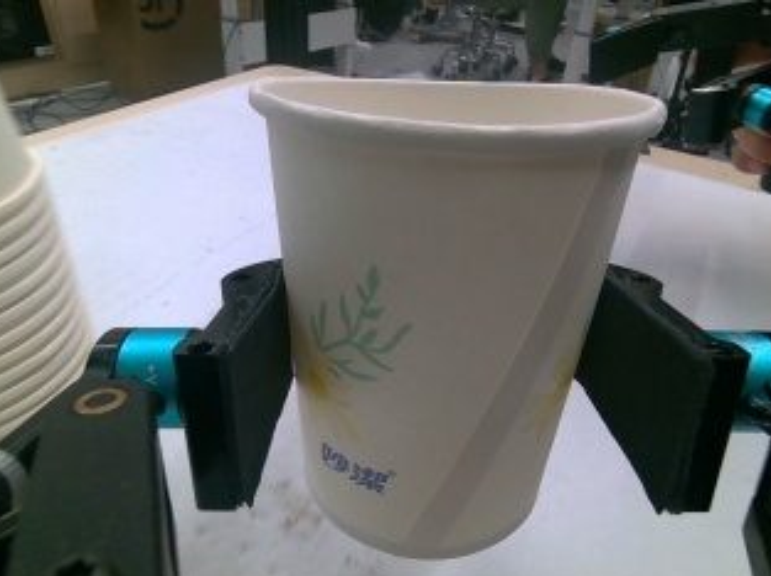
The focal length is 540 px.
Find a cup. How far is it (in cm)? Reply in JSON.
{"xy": [454, 183], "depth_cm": 6.5}
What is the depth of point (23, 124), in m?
2.041
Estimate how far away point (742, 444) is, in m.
0.209
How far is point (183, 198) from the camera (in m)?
0.335
